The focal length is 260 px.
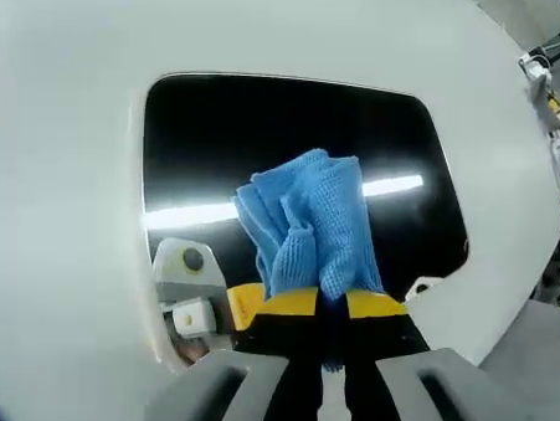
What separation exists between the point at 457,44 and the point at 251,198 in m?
0.446

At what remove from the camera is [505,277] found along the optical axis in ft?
0.694

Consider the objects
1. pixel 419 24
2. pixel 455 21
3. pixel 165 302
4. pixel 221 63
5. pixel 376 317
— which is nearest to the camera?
pixel 376 317

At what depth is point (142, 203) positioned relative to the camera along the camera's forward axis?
123 millimetres

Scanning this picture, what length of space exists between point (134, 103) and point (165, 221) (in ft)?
0.236

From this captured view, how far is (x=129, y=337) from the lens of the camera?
10.6 centimetres

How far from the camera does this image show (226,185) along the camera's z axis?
13.7 cm

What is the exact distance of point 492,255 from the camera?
207 mm

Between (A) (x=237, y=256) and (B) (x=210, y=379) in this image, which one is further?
(A) (x=237, y=256)

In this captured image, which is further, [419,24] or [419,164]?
[419,24]

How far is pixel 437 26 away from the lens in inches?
11.39

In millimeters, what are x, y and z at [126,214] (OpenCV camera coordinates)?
(-80, 4, 119)

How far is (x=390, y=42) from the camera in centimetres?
22.1

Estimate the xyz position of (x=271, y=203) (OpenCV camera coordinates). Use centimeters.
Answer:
(-0.4, -0.3, 12.3)

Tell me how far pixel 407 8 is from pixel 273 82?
0.301 m

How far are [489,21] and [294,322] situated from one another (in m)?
1.126

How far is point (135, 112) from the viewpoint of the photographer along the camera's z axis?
0.128 metres
